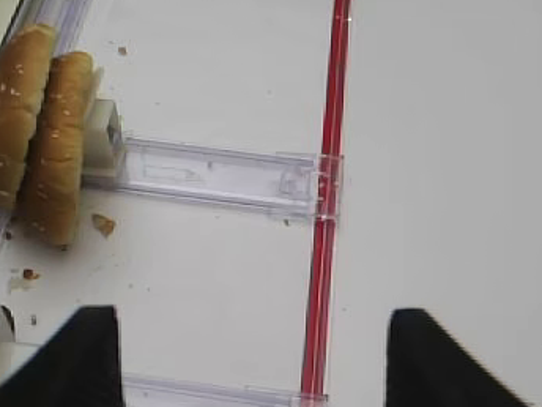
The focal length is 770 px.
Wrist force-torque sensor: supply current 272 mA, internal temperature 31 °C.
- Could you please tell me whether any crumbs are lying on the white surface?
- Yes, there are crumbs on the white surface.
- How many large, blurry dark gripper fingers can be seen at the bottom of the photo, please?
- Two gripper fingers
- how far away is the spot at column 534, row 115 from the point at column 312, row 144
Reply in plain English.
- Straight-line distance, the point at column 312, row 144 to the spot at column 534, row 115: 13.0cm.
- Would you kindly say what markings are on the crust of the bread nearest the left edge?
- Small pale specks
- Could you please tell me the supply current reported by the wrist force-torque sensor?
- The reported supply current is 272 mA.
